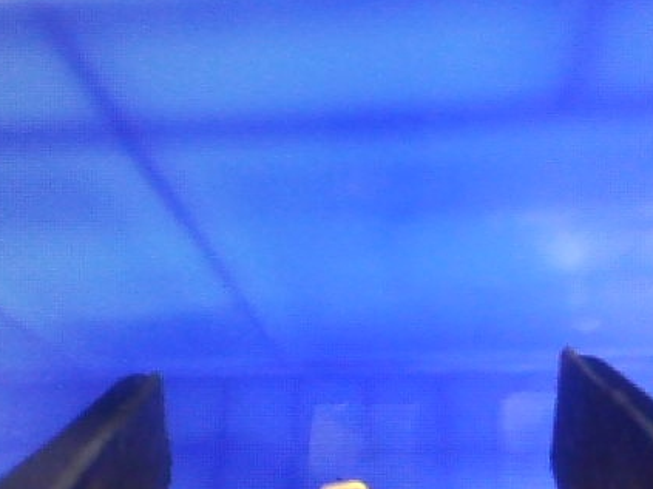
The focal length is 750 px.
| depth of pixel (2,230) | 14.9 centimetres |
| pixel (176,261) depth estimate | 15.7 centimetres |
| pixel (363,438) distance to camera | 22.4 centimetres |
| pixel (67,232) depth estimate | 14.8 centimetres |
